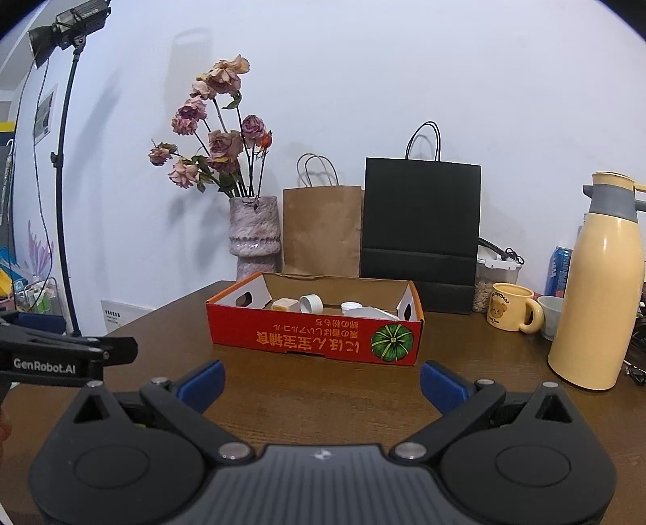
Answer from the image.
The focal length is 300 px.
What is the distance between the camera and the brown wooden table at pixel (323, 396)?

14.0in

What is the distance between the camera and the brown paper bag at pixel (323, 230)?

28.7in

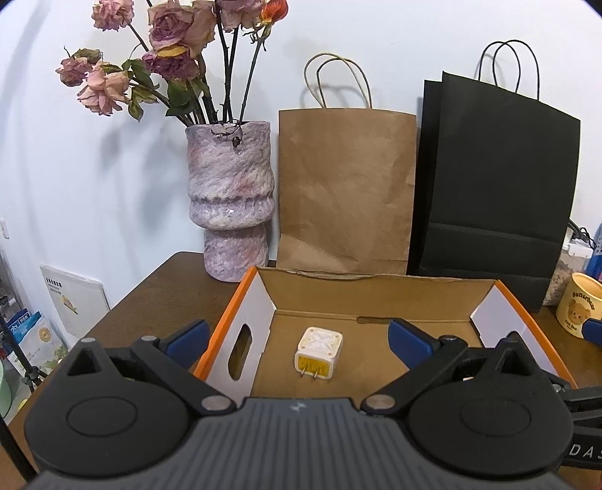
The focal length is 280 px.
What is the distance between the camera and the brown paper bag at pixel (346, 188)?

15.7in

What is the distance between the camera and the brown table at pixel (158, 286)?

16.9in

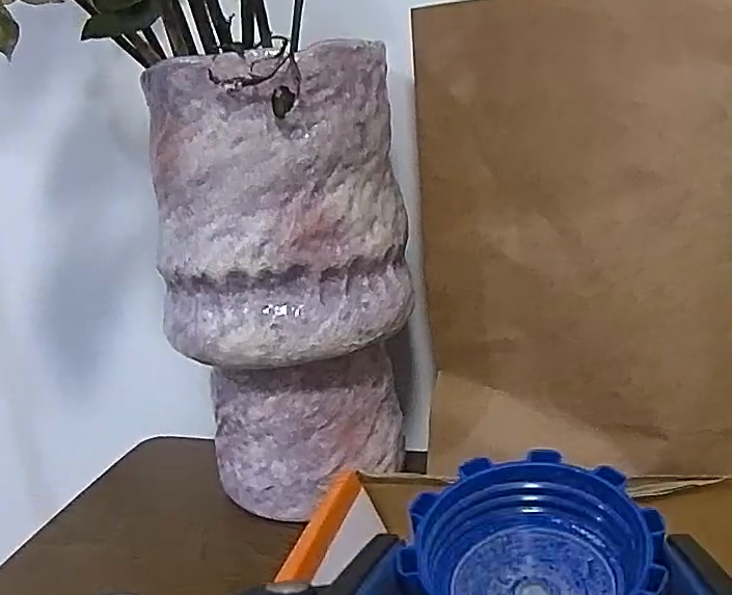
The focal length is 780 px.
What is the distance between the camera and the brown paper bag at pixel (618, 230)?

14.2in

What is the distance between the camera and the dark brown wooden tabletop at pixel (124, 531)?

16.8in

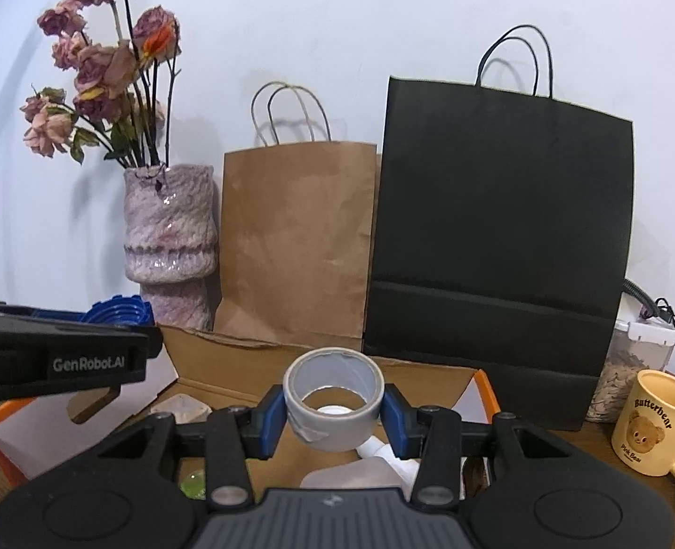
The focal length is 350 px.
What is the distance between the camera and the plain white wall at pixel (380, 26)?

15.2in

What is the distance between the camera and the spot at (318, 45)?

16.3in

